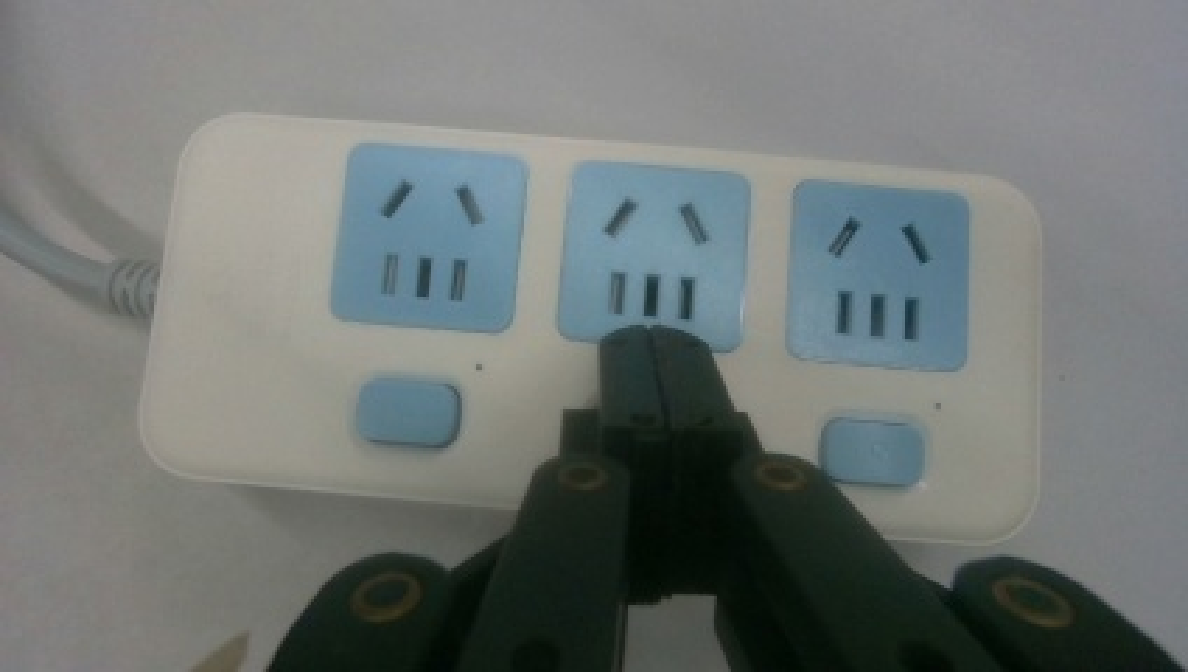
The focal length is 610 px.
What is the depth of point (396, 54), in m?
0.147
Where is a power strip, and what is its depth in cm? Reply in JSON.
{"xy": [410, 264], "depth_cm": 11.2}
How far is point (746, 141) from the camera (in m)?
0.146
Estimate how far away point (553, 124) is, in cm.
14.6
